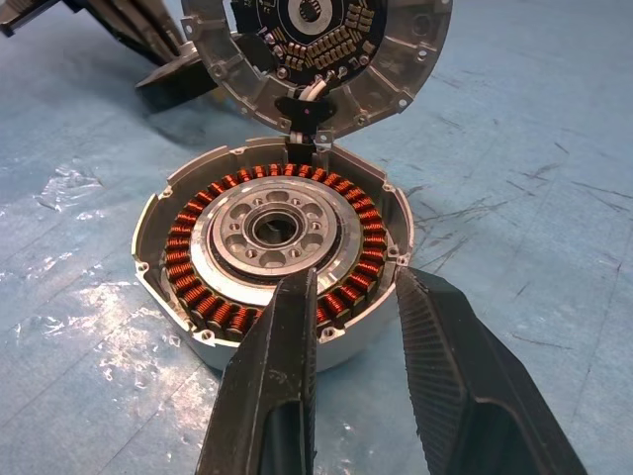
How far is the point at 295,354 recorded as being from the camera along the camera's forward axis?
0.065 meters

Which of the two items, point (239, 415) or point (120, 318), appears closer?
point (239, 415)

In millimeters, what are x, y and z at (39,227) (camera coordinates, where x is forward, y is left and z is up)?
(189, 134, 7)

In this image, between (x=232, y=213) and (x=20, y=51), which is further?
(x=20, y=51)

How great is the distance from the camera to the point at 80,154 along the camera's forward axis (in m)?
0.224

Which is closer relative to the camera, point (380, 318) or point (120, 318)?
point (380, 318)

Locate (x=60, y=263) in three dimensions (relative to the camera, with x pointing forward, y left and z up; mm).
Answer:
(176, 115, -10)

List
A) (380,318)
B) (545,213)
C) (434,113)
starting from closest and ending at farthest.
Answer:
(380,318)
(545,213)
(434,113)

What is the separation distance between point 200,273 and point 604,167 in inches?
7.93

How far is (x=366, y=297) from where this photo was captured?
5.12 inches

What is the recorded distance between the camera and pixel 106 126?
0.240m

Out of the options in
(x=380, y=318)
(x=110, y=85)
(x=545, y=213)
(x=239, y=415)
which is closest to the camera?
(x=239, y=415)

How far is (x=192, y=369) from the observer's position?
0.467ft

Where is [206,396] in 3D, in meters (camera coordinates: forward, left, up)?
(0.136, 0.038, -0.054)

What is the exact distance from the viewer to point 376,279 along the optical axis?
0.132 m

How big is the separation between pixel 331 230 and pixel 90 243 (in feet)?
0.391

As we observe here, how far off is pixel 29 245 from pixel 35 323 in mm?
45

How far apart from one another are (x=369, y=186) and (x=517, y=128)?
12.0cm

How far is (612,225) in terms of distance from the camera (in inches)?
6.84

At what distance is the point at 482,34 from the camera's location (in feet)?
0.974

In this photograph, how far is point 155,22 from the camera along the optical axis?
22.8cm

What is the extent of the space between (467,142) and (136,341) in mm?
192

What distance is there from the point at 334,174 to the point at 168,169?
0.101 meters
